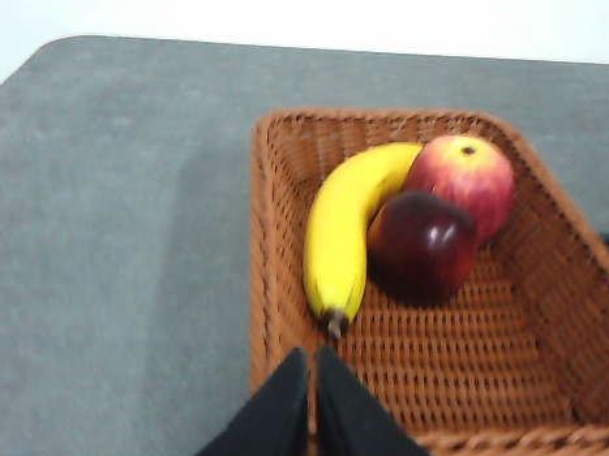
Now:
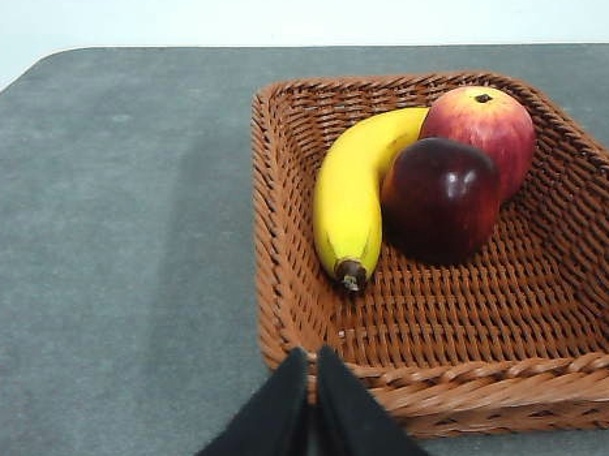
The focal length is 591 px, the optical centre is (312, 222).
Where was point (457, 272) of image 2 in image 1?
[432, 314]
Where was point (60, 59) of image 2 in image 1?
[61, 47]
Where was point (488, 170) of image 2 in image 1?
[466, 226]
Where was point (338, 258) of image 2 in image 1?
[324, 305]
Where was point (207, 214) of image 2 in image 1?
[203, 234]
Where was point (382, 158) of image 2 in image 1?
[372, 196]
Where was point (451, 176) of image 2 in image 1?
[433, 232]
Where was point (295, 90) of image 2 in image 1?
[293, 119]
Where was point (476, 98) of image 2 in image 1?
[462, 150]
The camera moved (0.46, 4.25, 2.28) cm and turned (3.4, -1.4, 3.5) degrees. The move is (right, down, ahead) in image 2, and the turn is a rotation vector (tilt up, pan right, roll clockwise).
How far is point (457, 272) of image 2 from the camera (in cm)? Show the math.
In image 1: (432, 314)
Lens distortion: small
Without the rotation = (432, 314) rotated by (-3.4, 1.4, -3.5) degrees = (455, 343)
Shift in y = 343 - 272 = 71 px
Pixels from centre = 343 - 222 = 121 px
Depth = (focal length · move down - pixels from centre · move ahead) / shift = (591 · 4.25 - 121 · 2.28) / 71 = (2511.75 - 275.88) / 71 = 2235.87 / 71 = 31.5 cm
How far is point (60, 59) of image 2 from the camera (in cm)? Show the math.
In image 1: (61, 47)
Lens distortion: small
Without the rotation = (61, 47) rotated by (-3.4, 1.4, -3.5) degrees = (73, 101)
Shift in y = 101 - 59 = 42 px
Pixels from centre = 101 - 222 = -121 px
Depth = (focal length · move down - pixels from centre · move ahead) / shift = (591 · 4.25 - (-121) · 2.28) / 42 = (2511.75 - (-275.88)) / 42 = 2787.63 / 42 = 66.4 cm
